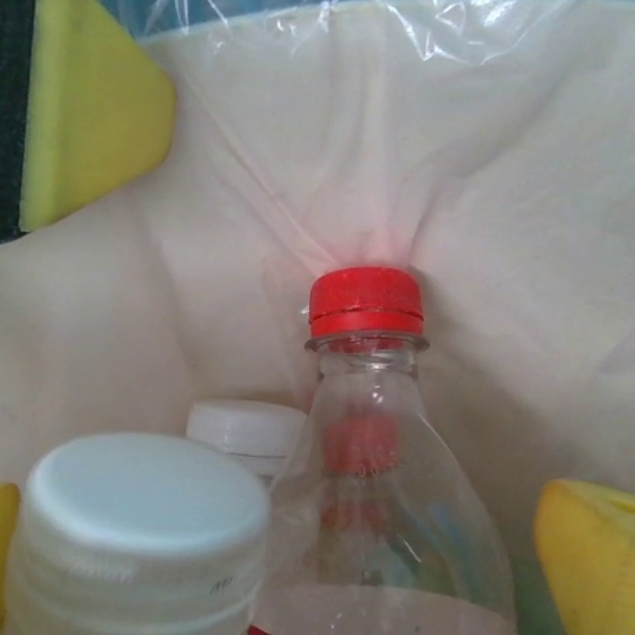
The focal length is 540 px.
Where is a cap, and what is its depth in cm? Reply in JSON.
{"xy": [356, 297], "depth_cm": 12.0}
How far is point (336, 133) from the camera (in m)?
0.115
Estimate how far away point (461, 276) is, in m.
0.128
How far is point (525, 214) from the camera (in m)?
0.118
